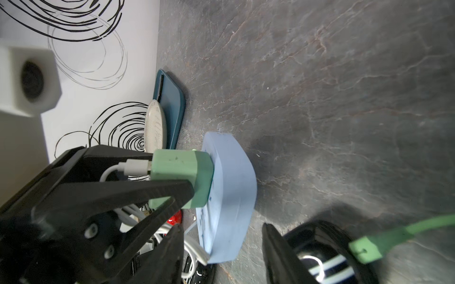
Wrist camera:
As seen in the photo, from the green charger near x=179, y=167 the gripper is off to the right.
To come in line with the gripper, the white lead near x=133, y=166 has to travel across the image to the right.
best vertical move in the frame to get closer to the white lead near x=133, y=166: up
